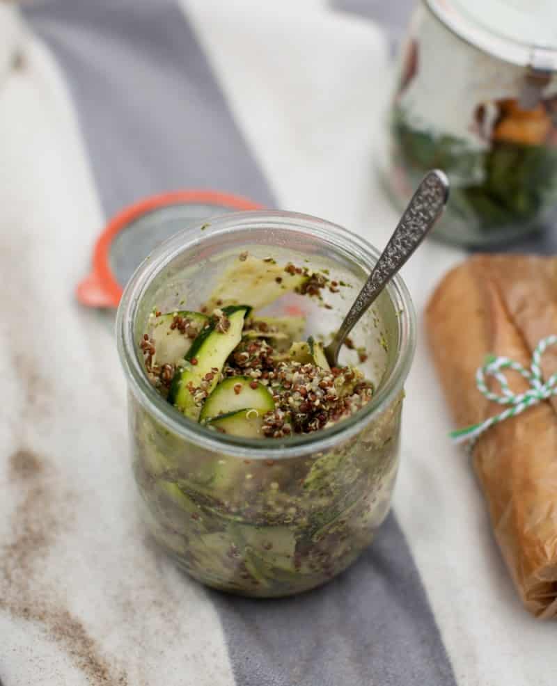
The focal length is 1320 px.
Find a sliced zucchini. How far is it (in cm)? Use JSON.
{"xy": [205, 360], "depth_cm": 48.6}
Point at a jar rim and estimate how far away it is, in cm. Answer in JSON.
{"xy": [260, 444], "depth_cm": 43.8}
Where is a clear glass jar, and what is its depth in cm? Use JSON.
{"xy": [267, 479], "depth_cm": 45.5}
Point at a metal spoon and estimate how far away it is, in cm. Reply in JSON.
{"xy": [397, 251], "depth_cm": 45.8}
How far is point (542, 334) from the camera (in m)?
0.555
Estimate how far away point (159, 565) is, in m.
0.526
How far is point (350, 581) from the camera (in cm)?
52.8
